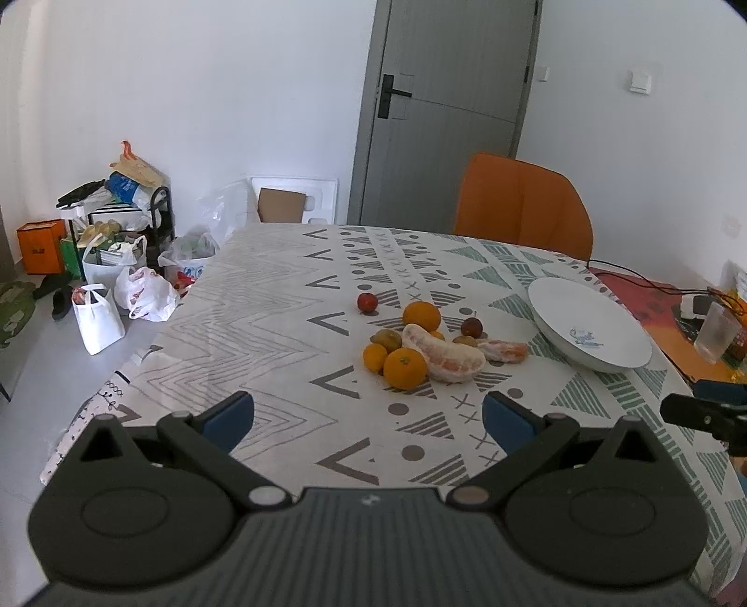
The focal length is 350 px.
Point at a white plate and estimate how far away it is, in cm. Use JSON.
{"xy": [592, 329], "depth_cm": 42.7}
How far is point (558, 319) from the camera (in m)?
0.432
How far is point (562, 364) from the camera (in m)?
0.362
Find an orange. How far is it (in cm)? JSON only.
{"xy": [405, 370], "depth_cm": 29.6}
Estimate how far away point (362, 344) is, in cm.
35.3
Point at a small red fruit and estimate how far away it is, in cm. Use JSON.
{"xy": [367, 300], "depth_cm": 38.9}
